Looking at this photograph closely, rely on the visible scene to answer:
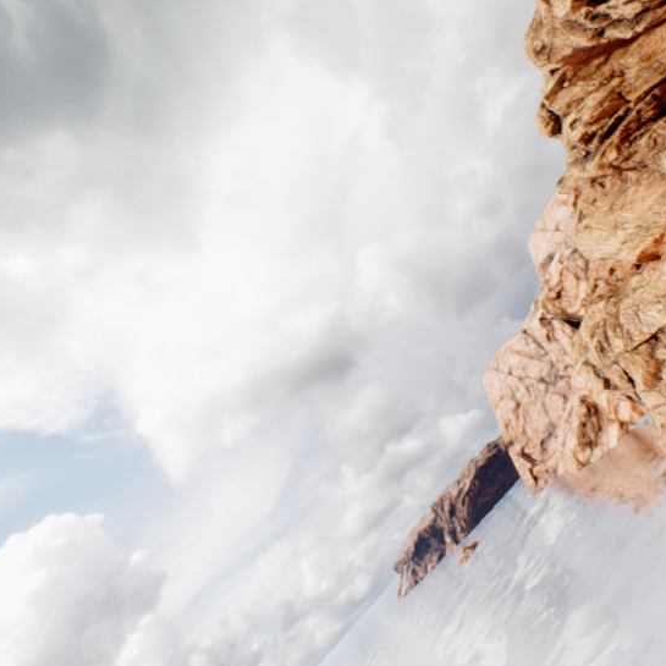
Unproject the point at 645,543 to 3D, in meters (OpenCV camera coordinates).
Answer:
(24.41, 16.17, 31.05)

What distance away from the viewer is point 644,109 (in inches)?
1418

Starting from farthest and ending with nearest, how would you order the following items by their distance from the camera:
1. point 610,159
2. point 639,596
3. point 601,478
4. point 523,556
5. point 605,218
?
point 523,556
point 601,478
point 605,218
point 610,159
point 639,596

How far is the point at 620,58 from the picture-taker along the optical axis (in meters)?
32.4

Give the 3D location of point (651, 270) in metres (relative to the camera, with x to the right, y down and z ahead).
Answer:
(41.14, -8.25, 49.24)

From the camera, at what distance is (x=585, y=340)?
5767 centimetres

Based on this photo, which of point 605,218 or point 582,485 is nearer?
point 605,218

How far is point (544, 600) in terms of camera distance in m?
39.8

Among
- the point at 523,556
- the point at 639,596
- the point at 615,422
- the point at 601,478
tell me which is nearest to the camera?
the point at 639,596

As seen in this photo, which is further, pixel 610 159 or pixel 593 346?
pixel 593 346

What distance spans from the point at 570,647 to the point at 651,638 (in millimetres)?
8677

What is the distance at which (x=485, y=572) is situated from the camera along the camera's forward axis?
7210cm

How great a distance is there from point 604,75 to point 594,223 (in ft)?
72.9

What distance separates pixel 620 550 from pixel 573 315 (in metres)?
49.7

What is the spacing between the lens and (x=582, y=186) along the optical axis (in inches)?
1921

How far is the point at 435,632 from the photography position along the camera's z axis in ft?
230

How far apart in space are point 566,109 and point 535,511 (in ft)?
225

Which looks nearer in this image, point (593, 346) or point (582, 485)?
point (593, 346)

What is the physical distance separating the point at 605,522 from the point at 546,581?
8920 mm

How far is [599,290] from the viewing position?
6094 centimetres

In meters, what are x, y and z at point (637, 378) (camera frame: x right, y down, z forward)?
(39.04, 5.53, 49.82)

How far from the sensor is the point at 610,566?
33177 millimetres

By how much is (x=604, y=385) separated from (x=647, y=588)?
36624mm
